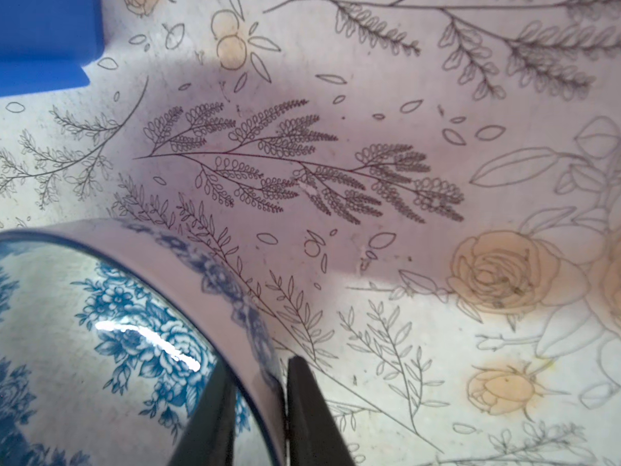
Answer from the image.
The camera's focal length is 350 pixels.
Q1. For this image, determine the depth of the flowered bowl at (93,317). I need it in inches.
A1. 5.6 inches

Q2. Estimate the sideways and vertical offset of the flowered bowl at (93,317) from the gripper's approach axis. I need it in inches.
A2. 2.6 inches left, then 0.9 inches down

